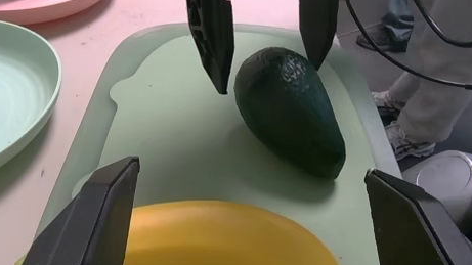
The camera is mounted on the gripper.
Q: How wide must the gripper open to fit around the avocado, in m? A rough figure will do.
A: It measures about 0.05 m.
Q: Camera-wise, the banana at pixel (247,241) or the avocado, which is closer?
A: The closer one is the banana.
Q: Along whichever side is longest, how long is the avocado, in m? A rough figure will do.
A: Maybe 0.09 m.
